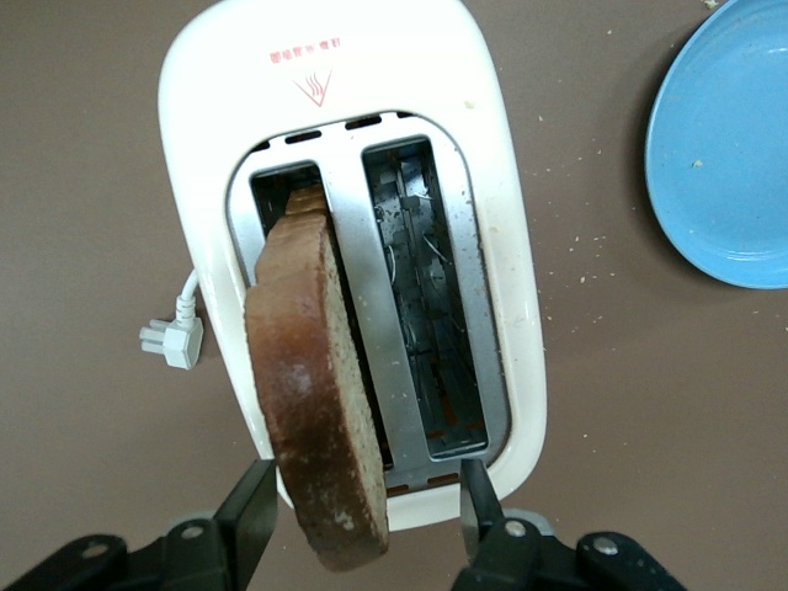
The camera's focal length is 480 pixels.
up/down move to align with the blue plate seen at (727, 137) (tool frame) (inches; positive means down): -6.3
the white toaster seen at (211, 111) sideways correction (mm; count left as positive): +53
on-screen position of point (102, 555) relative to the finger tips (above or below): below
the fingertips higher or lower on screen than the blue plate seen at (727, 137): lower
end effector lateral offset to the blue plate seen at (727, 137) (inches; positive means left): -9.2
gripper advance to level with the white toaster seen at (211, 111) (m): 0.008
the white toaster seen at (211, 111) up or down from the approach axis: up
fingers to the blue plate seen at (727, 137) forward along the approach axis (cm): 17.3
